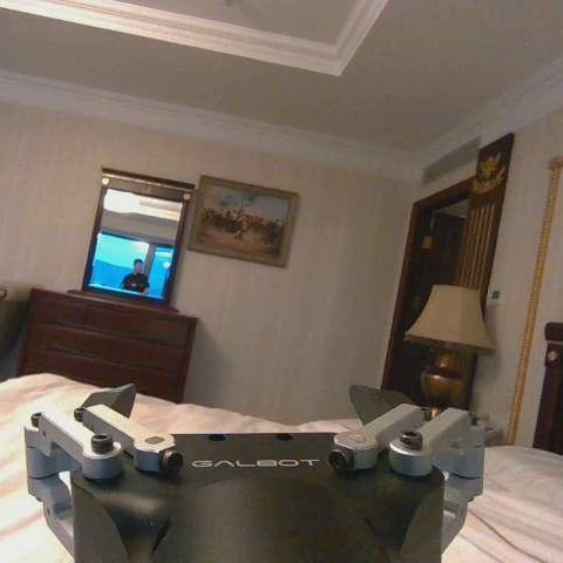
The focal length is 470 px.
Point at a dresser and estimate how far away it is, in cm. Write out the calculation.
Position in the image: (107, 343)
Edges: (25, 329), (189, 358)
Apparent size = sqrt((189 - 25)**2 + (358 - 329)**2) = 167 px
Physical size ~ 110.7 cm
Distance from the camera = focal length * physical size / apparent size = 470 * 110.7 / 167 = 311.6 cm
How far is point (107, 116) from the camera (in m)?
3.630
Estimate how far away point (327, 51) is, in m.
2.691
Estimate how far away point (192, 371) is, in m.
3.600
